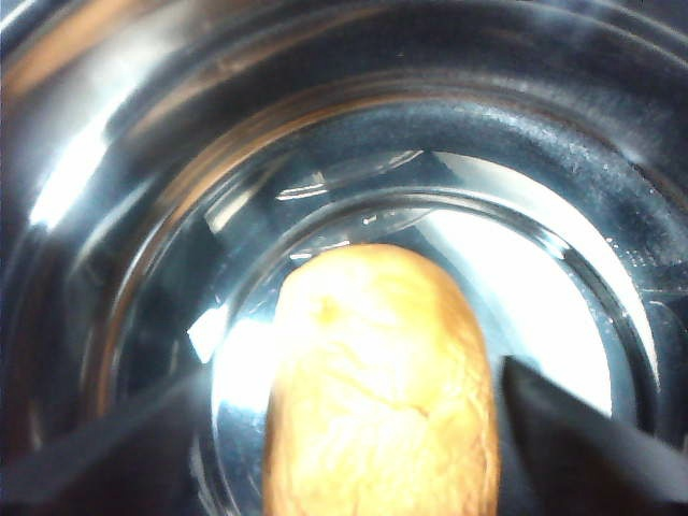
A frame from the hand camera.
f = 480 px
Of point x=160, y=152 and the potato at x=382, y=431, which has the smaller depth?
The potato at x=382, y=431, by the look of it.
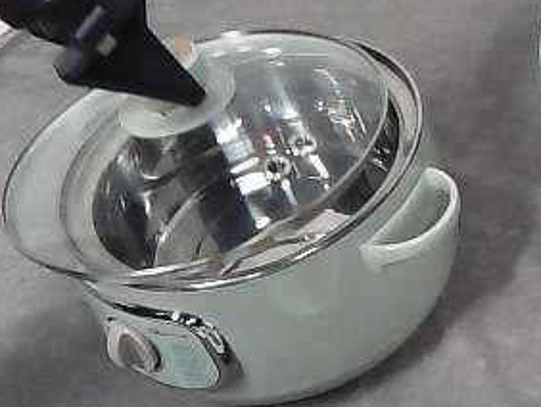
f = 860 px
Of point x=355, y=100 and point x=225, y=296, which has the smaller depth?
Point x=225, y=296, by the look of it.
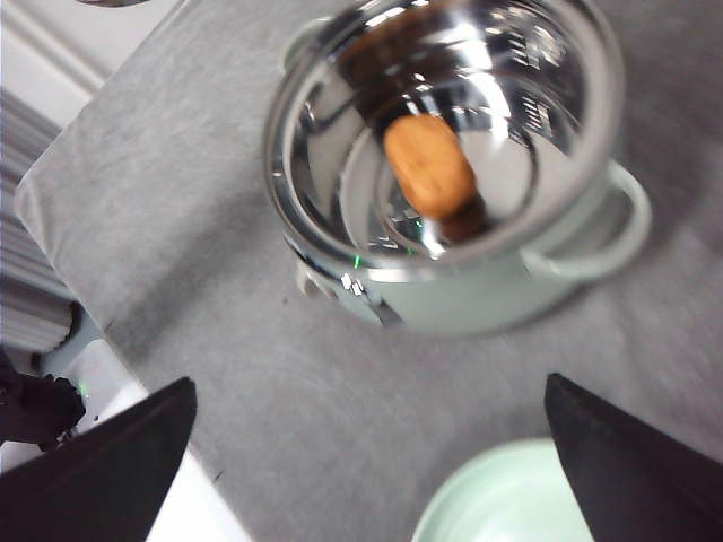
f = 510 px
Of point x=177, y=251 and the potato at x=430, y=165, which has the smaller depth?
The potato at x=430, y=165, by the look of it.
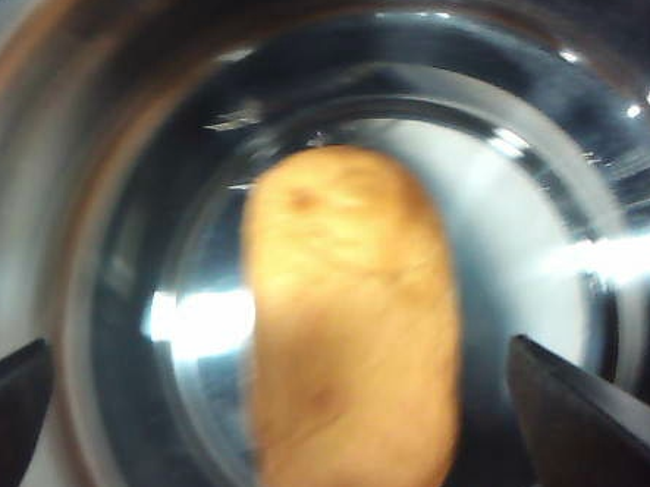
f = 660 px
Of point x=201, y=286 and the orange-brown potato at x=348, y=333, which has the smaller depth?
The orange-brown potato at x=348, y=333, by the look of it.
